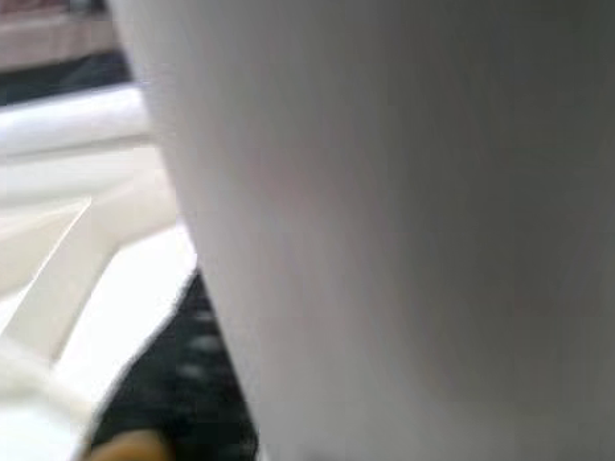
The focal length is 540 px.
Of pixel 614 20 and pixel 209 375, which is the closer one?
pixel 614 20

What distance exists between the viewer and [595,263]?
0.046m

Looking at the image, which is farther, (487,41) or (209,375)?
(209,375)

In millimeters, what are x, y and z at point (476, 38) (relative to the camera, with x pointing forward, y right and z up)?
(38, 12, 14)

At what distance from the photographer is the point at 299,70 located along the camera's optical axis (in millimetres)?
42

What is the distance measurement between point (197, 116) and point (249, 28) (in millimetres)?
10

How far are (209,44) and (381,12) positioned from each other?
0.015 meters

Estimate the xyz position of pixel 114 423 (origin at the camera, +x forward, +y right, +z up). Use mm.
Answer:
(64, -22, -22)

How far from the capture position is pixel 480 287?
4.7cm

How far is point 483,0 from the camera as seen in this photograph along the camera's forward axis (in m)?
0.036

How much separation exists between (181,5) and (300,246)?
0.076 ft

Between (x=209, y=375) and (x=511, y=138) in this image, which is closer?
(x=511, y=138)

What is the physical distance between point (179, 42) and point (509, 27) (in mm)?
27

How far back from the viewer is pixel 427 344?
0.052 metres

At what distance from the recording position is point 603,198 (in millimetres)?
43

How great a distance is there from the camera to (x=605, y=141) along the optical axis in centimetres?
4.1

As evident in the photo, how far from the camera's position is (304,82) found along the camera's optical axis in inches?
1.66

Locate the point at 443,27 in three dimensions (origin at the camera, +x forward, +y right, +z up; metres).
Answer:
(0.038, 0.010, 0.015)

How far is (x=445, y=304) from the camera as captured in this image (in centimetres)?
4.9
